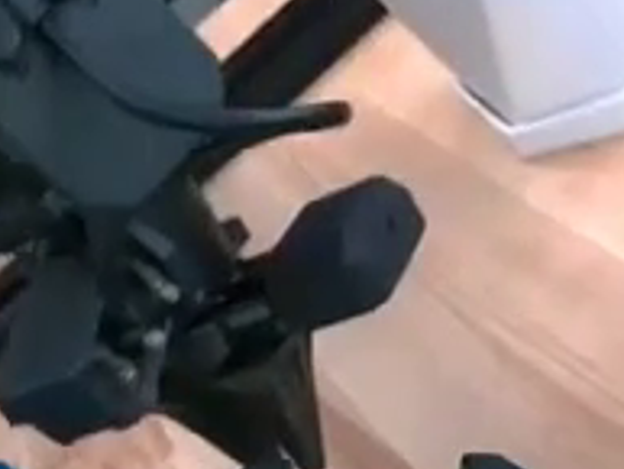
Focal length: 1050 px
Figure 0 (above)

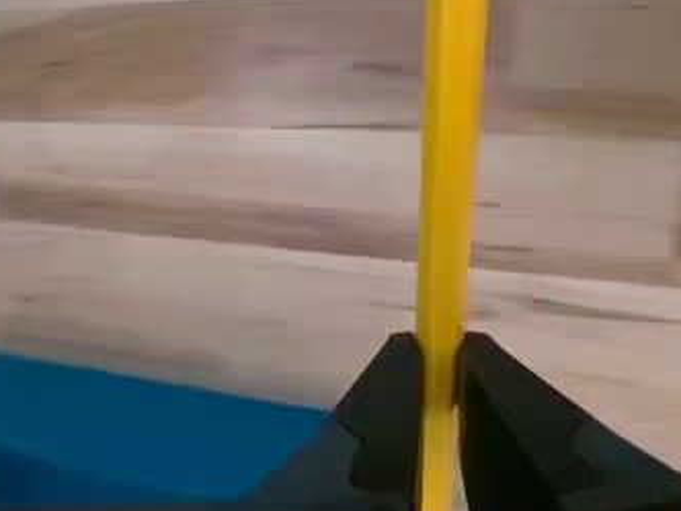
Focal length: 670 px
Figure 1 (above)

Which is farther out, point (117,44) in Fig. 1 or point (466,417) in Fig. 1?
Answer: Point (117,44) in Fig. 1.
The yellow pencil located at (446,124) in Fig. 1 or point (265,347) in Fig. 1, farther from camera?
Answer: Point (265,347) in Fig. 1 is further away.
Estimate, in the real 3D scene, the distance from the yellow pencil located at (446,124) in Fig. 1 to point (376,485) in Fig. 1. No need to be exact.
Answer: Best guess: 48 millimetres.
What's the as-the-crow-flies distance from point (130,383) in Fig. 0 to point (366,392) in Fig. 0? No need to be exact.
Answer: About 190 millimetres.
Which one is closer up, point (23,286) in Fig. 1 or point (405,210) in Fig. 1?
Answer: Point (405,210) in Fig. 1 is closest.
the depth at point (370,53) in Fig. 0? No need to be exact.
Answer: About 718 millimetres.
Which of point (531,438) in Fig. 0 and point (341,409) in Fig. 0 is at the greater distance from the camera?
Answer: Point (341,409) in Fig. 0, it's more distant.
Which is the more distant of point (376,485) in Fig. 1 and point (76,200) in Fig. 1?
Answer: I think point (76,200) in Fig. 1.
